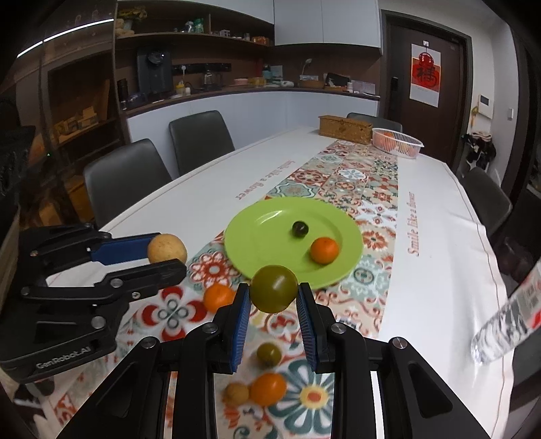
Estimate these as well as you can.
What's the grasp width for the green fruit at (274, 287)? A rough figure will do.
Approximately 0.03 meters.
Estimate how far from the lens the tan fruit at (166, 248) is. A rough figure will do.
The camera is 0.12 meters from the tan fruit at (166, 248).
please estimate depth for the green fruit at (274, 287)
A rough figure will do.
Its depth is about 0.11 meters.
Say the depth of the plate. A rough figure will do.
The plate sits about 0.35 meters away.
